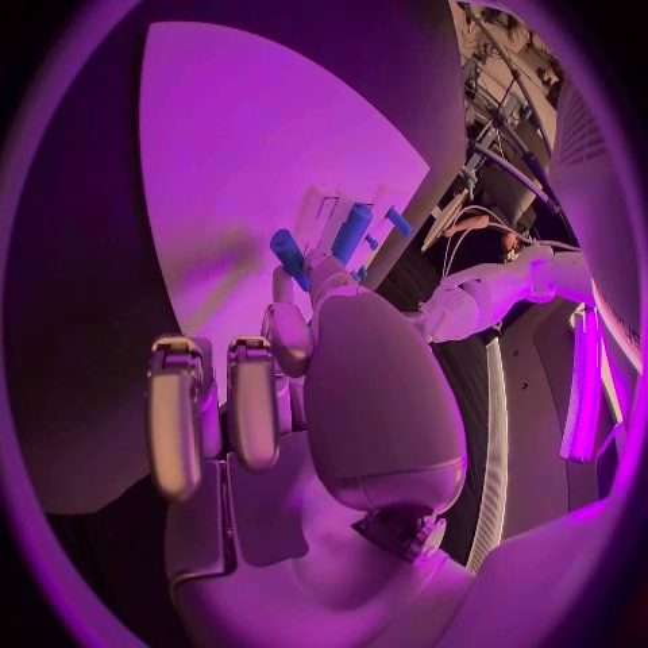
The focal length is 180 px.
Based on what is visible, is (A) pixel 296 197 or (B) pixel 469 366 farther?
(B) pixel 469 366

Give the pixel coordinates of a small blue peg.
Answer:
(288, 253)

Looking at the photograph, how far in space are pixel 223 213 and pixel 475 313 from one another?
0.416 m

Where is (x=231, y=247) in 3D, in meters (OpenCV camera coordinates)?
(-0.059, -0.041, 0.111)

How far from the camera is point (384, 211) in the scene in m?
0.234

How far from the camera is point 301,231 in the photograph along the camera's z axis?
151 millimetres

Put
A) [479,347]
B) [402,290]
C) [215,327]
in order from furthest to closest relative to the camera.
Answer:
[479,347] > [402,290] > [215,327]

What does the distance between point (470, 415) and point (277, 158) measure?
2035 millimetres

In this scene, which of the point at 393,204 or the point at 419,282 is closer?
the point at 393,204

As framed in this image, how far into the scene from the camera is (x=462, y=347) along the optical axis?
1681mm

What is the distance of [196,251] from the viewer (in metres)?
0.092

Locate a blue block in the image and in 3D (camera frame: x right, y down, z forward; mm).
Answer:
[355,230], at (34, -69, 158)

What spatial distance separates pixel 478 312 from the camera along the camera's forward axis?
0.931ft

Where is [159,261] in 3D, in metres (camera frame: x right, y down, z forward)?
(-0.087, -0.027, 0.075)

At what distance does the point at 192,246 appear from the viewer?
87 mm

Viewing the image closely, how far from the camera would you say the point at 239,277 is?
0.136 m

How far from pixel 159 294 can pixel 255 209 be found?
0.253 feet

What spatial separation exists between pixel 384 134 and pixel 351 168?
0.045 m

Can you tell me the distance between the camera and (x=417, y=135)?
161mm
